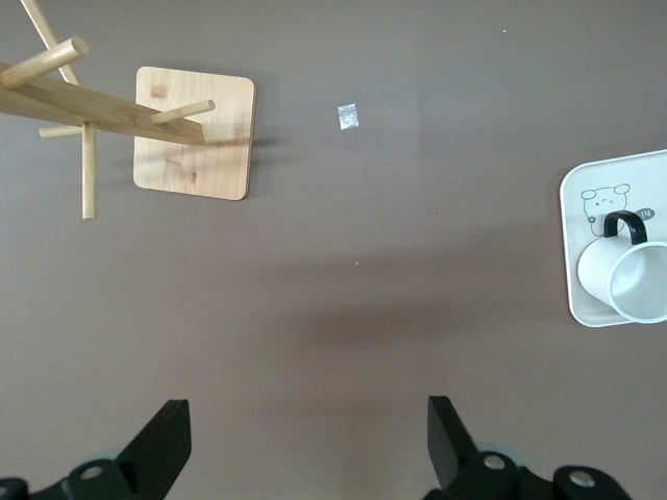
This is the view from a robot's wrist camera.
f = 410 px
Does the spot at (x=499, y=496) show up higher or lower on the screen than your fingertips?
lower

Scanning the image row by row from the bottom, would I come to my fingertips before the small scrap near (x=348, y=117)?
yes

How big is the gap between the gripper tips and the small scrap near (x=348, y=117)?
0.435 m

